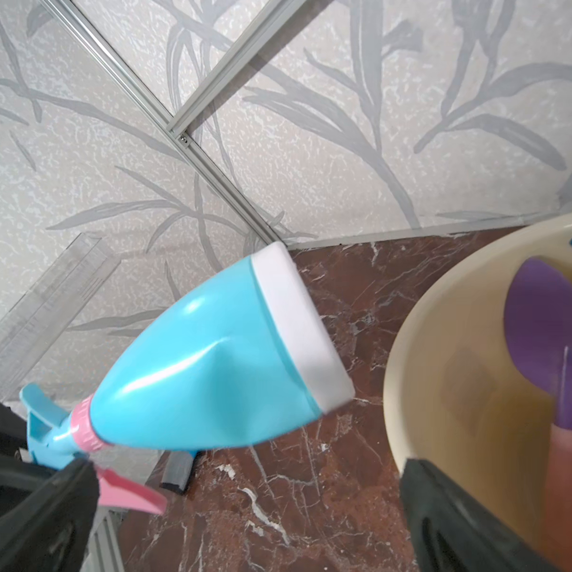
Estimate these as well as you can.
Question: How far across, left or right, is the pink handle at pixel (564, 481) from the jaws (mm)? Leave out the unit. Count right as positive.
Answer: +218

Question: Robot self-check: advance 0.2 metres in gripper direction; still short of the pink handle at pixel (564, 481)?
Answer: Nope.

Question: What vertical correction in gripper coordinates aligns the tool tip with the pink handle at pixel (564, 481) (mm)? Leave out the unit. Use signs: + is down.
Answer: +123

